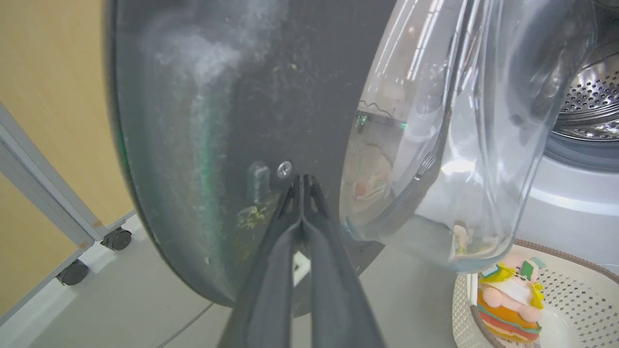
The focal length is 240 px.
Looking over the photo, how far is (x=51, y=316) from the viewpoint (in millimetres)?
570

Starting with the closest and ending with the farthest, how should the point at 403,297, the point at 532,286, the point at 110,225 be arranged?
the point at 532,286 → the point at 403,297 → the point at 110,225

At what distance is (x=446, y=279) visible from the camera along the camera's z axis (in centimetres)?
55.9

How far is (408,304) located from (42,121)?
932 millimetres

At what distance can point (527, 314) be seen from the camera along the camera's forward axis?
0.400 metres

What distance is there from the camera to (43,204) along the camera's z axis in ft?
1.813

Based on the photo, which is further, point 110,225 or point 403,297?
point 110,225

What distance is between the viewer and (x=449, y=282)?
552 mm

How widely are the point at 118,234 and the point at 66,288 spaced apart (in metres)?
0.190

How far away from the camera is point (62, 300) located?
1.998ft

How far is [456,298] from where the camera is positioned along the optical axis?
0.501 metres

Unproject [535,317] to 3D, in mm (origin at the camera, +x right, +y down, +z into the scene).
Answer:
(415, 271, 397)

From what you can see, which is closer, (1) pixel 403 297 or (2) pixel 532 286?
(2) pixel 532 286

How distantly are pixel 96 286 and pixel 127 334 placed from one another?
217 millimetres

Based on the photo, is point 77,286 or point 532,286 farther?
point 77,286

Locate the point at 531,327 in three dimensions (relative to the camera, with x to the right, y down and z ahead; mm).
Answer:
(413, 293, 400)

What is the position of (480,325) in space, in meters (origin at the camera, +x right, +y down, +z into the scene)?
(0.297, 0.268, 0.384)

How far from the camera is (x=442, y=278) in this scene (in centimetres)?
56.0

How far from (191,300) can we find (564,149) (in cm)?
83.9

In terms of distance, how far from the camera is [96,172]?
63.9 cm

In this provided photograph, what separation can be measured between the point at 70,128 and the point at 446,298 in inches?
38.84

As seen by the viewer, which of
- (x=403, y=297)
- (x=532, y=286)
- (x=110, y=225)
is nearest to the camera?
(x=532, y=286)

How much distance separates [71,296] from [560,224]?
119.5 centimetres
